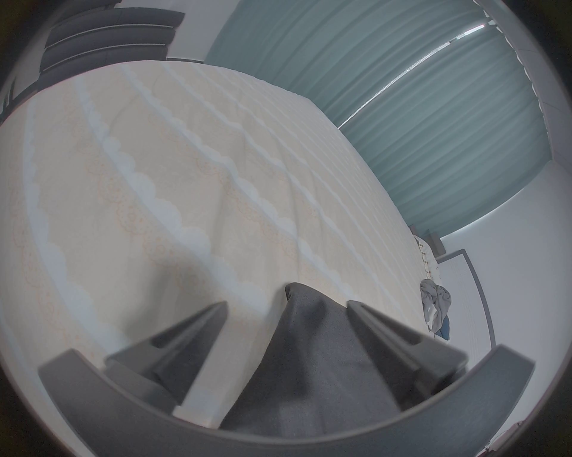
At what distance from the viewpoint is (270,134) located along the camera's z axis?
0.755 ft

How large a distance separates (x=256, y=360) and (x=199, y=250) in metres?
0.08

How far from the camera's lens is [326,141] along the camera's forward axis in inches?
18.59

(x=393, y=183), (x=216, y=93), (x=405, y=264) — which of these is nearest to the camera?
(x=216, y=93)

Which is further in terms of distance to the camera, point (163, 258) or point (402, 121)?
point (402, 121)

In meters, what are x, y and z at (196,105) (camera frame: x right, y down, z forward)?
(-0.116, -0.163, 0.151)

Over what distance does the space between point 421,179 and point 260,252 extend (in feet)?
5.67

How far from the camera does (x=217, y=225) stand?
0.11 m

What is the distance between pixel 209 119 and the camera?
155 mm

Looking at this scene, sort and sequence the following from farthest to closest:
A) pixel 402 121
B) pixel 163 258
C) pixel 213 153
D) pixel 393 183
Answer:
1. pixel 393 183
2. pixel 402 121
3. pixel 213 153
4. pixel 163 258

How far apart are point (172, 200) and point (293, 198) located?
0.428 feet

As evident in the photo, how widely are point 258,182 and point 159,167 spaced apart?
0.10 metres

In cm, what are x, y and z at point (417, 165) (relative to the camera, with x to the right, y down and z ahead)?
(120.9, -58.3, 107.0)

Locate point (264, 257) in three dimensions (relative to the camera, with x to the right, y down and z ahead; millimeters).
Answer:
(-16, 23, 123)

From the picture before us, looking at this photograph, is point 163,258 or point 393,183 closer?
point 163,258

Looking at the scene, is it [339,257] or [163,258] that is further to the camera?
[339,257]

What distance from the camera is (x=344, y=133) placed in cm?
117.6

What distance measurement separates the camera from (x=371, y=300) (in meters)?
0.20

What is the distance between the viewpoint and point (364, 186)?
20.15 inches

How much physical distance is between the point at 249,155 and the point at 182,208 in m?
0.11

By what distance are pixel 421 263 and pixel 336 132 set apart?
1.09 meters

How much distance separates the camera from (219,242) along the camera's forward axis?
10.5cm

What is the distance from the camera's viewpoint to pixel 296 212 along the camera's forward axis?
0.18m
